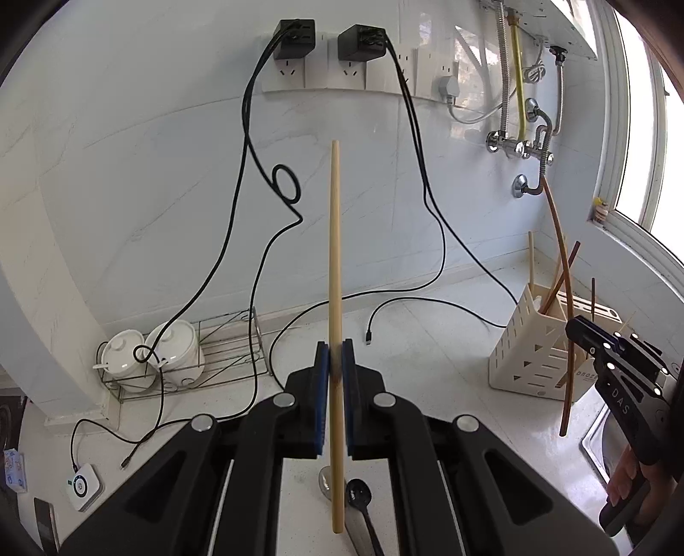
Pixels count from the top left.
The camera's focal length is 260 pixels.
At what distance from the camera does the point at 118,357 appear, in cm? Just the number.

30.2

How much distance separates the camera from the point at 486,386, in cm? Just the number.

36.9

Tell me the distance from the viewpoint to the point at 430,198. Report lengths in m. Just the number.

0.449

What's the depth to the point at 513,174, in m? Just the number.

0.486

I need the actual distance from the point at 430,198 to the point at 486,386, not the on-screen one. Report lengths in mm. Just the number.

350

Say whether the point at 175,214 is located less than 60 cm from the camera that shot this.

yep

